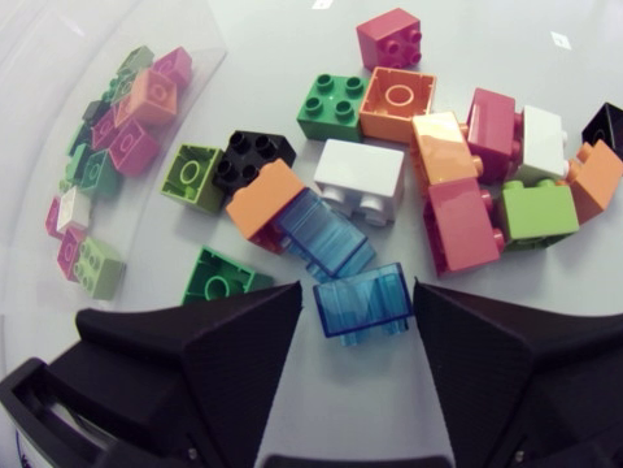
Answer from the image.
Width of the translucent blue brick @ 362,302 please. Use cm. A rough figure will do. 2
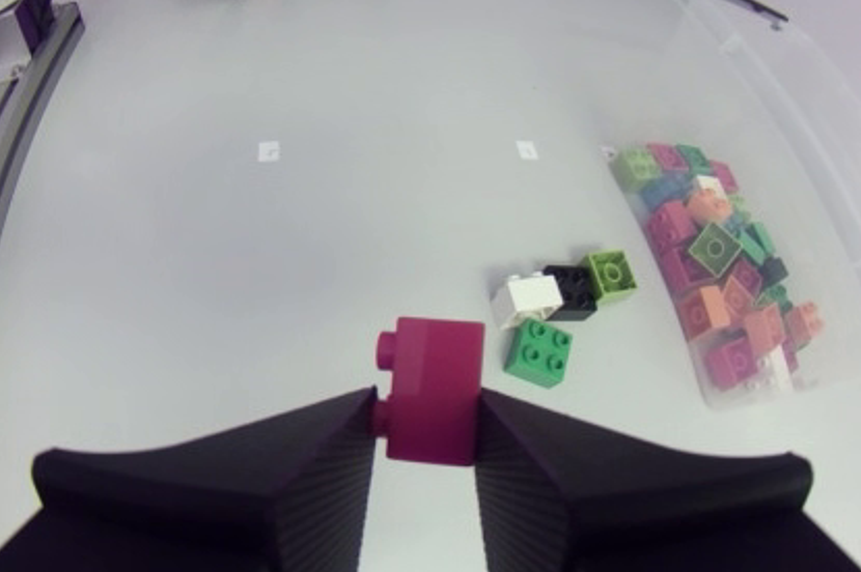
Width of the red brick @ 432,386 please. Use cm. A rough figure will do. 2
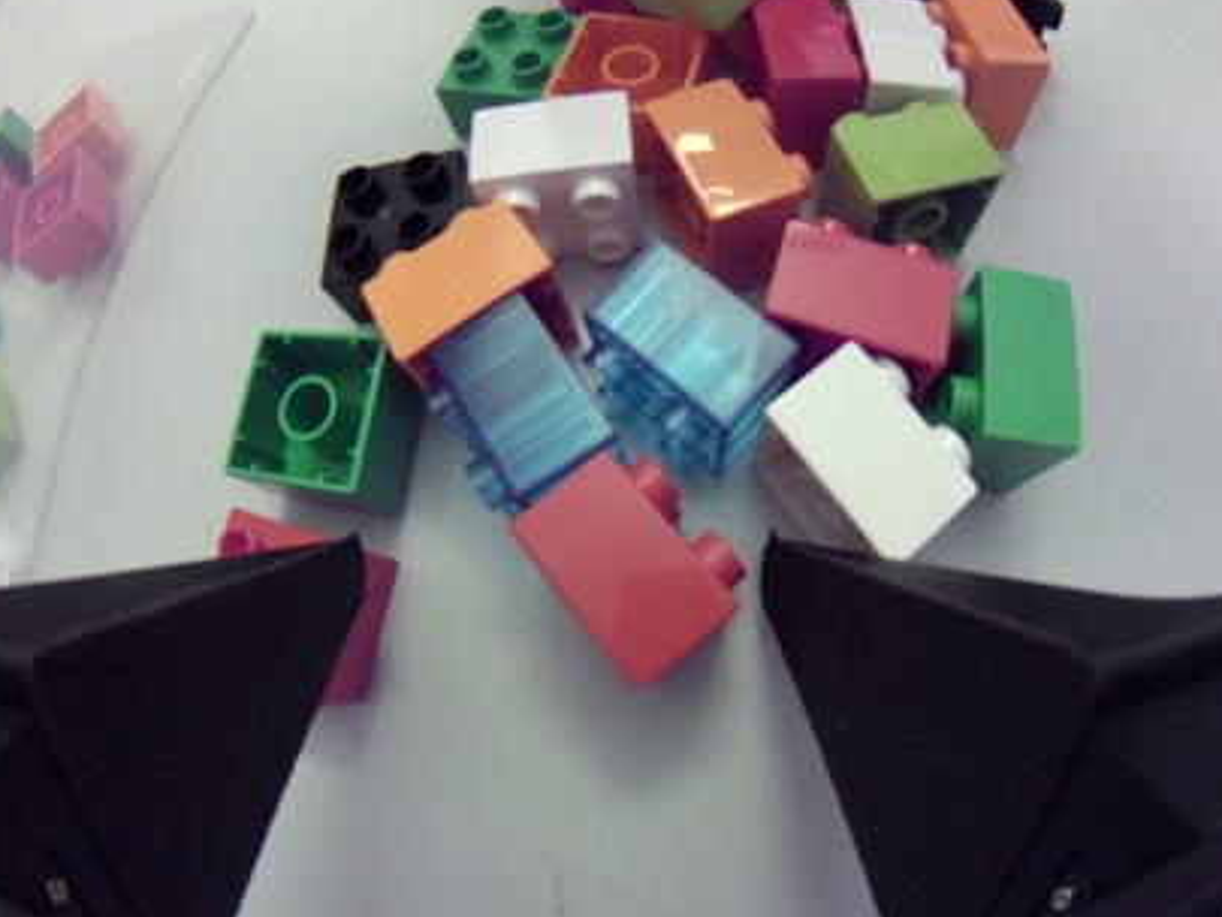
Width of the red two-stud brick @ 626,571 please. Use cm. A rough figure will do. 2
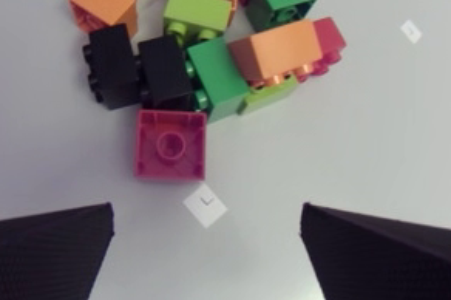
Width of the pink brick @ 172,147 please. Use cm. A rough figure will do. 3
